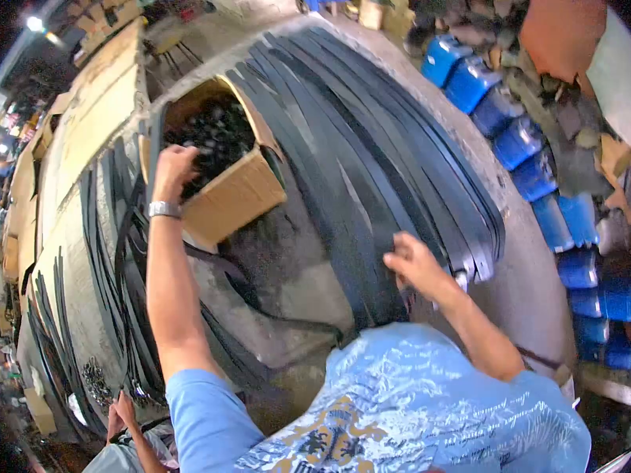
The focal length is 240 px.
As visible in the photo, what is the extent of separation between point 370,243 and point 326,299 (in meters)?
0.175

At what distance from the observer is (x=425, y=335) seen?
0.365 metres

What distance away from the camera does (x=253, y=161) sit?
39.2cm

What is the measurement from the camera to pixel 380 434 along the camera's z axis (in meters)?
0.177

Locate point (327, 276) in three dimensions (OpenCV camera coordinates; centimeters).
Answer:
(2.8, 9.8, 58.8)

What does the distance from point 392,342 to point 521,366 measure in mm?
242

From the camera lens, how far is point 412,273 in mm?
353

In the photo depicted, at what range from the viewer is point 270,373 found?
56.9 centimetres

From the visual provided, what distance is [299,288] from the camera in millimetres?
598

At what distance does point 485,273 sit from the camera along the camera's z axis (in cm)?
55.3

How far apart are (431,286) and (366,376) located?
169 millimetres

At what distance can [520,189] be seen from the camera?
1245mm

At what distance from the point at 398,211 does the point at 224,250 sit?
48.7cm

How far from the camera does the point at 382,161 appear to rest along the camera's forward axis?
1.995ft

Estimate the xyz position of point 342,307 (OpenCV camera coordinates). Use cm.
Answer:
(6.5, 17.0, 56.2)

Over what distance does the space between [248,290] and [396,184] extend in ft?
1.588

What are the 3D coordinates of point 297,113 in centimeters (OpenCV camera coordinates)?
(-5.7, -37.5, 67.2)

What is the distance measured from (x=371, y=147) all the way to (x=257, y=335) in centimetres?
59.6
